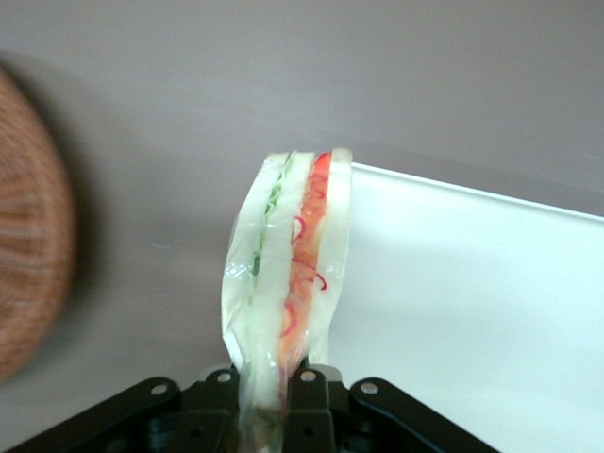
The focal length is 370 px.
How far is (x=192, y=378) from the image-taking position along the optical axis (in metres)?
0.328

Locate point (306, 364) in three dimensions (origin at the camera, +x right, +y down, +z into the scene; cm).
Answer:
(0.1, 4.6, 12.6)

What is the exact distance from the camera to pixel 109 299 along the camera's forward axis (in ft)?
1.032

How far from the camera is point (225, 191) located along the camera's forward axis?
30.3cm

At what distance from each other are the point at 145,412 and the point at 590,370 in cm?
38.7

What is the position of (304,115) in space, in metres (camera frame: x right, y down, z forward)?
(0.000, -0.094, 0.295)

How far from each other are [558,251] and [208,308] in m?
0.306

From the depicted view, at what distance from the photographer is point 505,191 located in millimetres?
307

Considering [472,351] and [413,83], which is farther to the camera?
[472,351]

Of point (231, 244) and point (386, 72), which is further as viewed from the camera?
point (386, 72)

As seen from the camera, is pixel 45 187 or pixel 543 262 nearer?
pixel 45 187

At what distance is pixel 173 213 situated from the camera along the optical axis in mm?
305

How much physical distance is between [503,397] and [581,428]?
0.081m

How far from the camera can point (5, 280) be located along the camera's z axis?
296mm

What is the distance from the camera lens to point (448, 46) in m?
0.289

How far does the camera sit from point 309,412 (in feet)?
0.305

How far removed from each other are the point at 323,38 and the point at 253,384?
26.4 cm

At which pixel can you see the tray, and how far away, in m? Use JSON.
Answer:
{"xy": [472, 311], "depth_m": 0.320}
